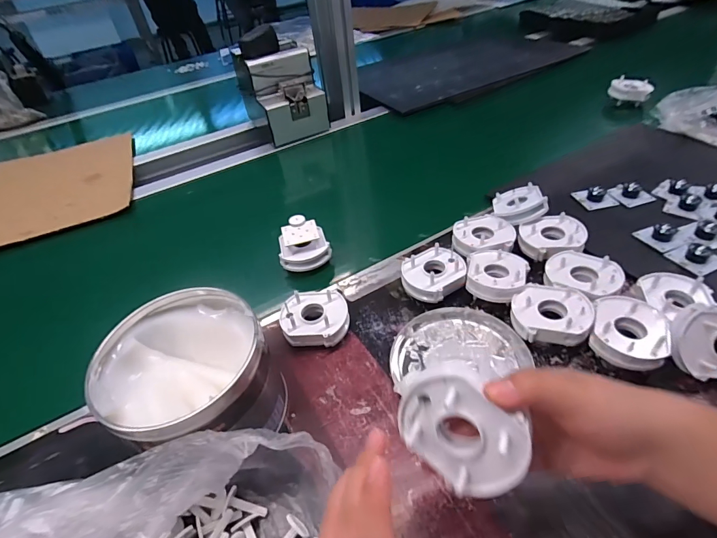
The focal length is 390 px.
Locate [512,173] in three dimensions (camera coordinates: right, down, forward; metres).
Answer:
(0.373, -0.232, 0.950)

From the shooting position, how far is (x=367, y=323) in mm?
428

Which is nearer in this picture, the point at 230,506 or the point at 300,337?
the point at 230,506

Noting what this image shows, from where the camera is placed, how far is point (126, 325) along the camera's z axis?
324 mm

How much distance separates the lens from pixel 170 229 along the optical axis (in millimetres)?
717

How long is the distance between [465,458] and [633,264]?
1.322 feet

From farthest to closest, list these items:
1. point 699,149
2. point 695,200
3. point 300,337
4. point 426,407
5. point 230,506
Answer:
point 699,149 > point 695,200 > point 300,337 > point 230,506 > point 426,407

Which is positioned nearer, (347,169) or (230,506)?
(230,506)

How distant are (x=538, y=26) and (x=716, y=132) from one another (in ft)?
2.667

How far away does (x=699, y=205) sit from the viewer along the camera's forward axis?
19.80 inches

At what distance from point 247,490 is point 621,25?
1.472 meters

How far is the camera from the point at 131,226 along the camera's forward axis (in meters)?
0.695

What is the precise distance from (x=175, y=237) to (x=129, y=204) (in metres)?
0.098

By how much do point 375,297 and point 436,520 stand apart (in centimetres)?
22.8

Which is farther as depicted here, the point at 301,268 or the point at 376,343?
the point at 301,268

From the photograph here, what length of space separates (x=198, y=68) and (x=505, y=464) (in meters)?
1.494

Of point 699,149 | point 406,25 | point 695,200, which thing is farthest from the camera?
point 406,25

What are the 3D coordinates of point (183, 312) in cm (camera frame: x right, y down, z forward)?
(-15.4, 3.8, 34.6)

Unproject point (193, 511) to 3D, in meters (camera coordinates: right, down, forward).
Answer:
(-0.125, 0.185, 0.298)

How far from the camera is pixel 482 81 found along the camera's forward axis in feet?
3.047

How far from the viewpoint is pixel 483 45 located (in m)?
1.139

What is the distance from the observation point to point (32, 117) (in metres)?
1.045

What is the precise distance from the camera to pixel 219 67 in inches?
52.35
